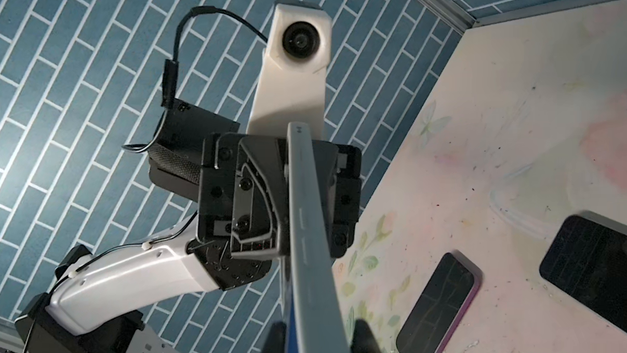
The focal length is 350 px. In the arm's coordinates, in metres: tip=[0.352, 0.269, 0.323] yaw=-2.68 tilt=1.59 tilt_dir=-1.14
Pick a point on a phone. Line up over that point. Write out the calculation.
Phone: at (451, 288)
Going straight down, the gripper lands: below the picture
Offset right in the picture ≈ -0.113 m
Offset up in the picture ≈ 0.269 m
Picture right, in the arm's axes = (cos(yaw), sin(yaw)) = (cos(-2.68), sin(-2.68)) = (-0.895, -0.445)
Picture up, in the arm's axes = (-sin(yaw), cos(yaw)) = (0.445, -0.895)
Move = offset right × picture right + offset up × picture up = -0.113 × (-0.895, -0.445) + 0.269 × (0.445, -0.895) = (0.221, -0.190) m
New position = tip + move = (0.352, 0.269) + (0.221, -0.190) = (0.573, 0.079) m
Length of the move = √(0.221² + (-0.190)²) = 0.291 m
Lined up before the move (within 0.02 m)? 0.291 ≥ 0.02, so no
